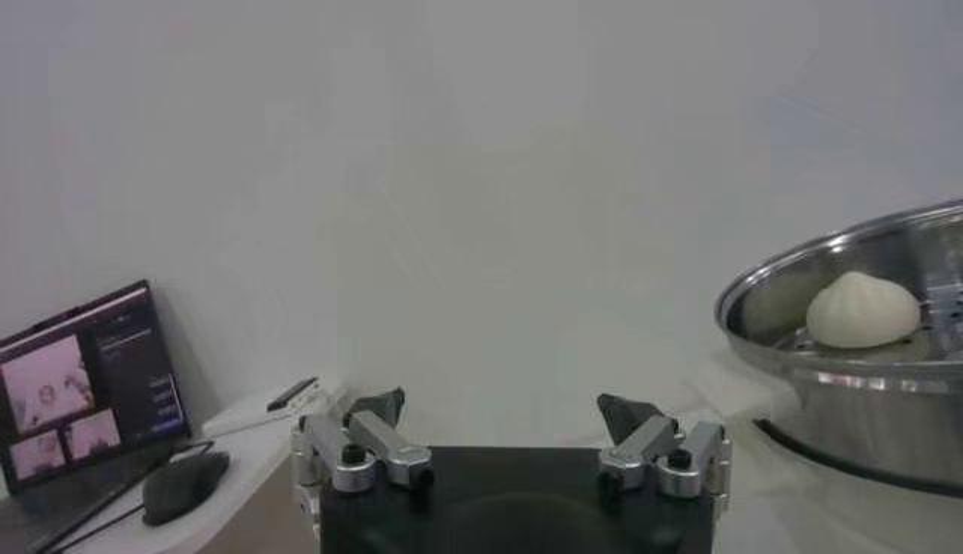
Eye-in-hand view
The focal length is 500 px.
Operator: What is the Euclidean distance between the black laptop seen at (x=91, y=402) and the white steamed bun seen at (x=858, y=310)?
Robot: Approx. 1002mm.
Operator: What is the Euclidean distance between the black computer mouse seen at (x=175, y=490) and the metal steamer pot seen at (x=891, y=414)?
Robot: Approx. 576mm.
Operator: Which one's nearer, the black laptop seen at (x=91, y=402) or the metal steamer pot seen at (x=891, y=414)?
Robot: The metal steamer pot.
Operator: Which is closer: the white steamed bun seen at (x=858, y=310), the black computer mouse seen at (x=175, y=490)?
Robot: The white steamed bun.
